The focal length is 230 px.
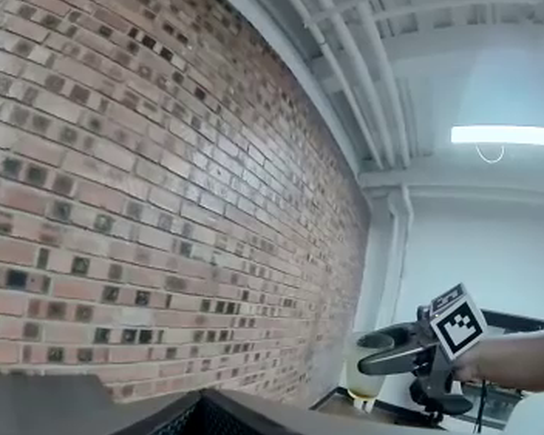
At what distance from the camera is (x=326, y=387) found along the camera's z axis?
2134mm

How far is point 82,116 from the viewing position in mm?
459

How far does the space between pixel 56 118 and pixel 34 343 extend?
0.56 metres

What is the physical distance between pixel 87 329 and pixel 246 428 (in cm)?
61.1

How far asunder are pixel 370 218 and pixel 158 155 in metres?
2.98

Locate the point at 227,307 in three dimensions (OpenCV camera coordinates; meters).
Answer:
(-0.166, 0.359, 0.871)

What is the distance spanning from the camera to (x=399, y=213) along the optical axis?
107.09 inches

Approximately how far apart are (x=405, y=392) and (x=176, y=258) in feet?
9.33

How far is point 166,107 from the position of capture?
676 mm

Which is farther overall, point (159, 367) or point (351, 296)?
point (351, 296)

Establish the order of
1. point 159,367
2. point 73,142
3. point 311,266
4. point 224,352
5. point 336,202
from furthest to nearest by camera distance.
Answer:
point 336,202
point 311,266
point 224,352
point 159,367
point 73,142

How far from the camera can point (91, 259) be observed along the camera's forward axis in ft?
1.50

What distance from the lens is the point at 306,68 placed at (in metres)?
1.60

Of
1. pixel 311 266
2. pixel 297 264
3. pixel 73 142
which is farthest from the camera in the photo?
pixel 311 266

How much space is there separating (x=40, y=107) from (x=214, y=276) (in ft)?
2.43

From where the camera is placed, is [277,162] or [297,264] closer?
[277,162]

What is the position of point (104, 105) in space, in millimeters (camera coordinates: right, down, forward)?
(-416, -325, 508)

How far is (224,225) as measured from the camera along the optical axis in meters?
0.87

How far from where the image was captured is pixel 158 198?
63.7 cm

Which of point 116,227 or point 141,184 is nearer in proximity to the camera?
point 116,227

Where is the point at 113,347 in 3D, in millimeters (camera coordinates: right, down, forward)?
(-423, 350, 469)

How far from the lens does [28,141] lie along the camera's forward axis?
34.7 cm

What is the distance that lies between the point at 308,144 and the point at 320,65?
76.9 cm
